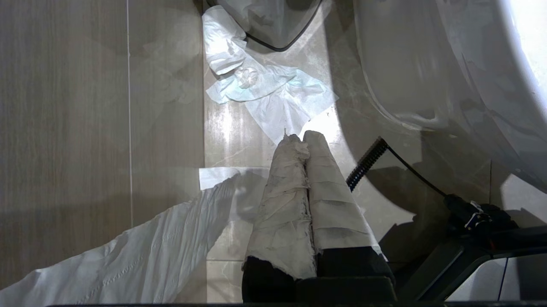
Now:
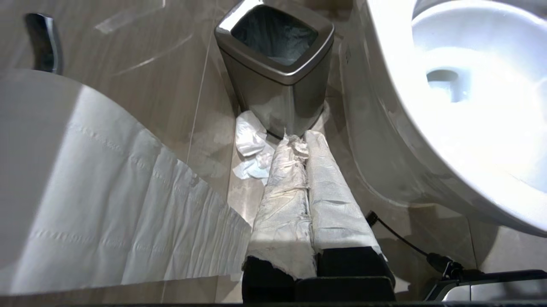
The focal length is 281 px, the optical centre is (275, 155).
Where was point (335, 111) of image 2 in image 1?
[340, 0]
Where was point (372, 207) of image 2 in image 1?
[381, 132]
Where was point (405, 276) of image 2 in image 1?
[410, 206]
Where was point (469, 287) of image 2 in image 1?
[505, 260]
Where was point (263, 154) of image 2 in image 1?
[244, 70]
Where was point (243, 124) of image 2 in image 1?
[212, 25]
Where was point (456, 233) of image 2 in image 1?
[474, 158]
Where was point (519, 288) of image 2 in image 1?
out of view
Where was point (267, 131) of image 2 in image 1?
[247, 34]
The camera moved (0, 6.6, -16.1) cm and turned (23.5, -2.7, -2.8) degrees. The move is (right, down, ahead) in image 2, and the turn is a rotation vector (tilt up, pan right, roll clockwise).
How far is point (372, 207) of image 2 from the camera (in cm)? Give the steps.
In image 1: (381, 132)
Lens distortion: small
With the camera's turn undone = (381, 132) rotated by (-23.5, 2.7, 2.8) degrees = (401, 258)
Shift in y = 258 - 207 = 51 px
Pixels from centre = 258 - 155 = 103 px
Depth = (focal length * move down - pixels from centre * move ahead) / shift = (281 * 6.6 - 103 * (-16.1)) / 51 = (1854.6 - (-1658.3)) / 51 = 3512.9 / 51 = 68.9 cm
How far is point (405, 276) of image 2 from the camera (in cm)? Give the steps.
In image 1: (410, 206)
Lens distortion: small
With the camera's turn undone = (410, 206) rotated by (-23.5, 2.7, 2.8) degrees = (449, 356)
Shift in y = 356 - 276 = 80 px
Pixels from centre = 356 - 155 = 201 px
Depth = (focal length * move down - pixels from centre * move ahead) / shift = (281 * 6.6 - 201 * (-16.1)) / 80 = (1854.6 - (-3236.1)) / 80 = 5090.7 / 80 = 63.6 cm
